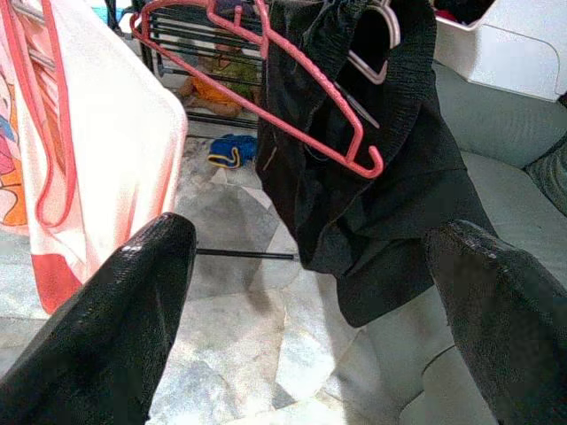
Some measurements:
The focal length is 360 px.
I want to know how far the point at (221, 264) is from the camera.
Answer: 100.5 centimetres.
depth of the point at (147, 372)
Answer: 7.3 centimetres.
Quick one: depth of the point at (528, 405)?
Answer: 6.5 centimetres.
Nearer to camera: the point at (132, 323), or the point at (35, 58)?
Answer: The point at (132, 323).
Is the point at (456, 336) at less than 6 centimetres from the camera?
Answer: Nope.
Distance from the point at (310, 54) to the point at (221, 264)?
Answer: 78.5 centimetres.
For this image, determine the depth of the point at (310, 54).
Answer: 30.4 centimetres.
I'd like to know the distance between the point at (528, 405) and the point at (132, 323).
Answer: 7.4 centimetres.
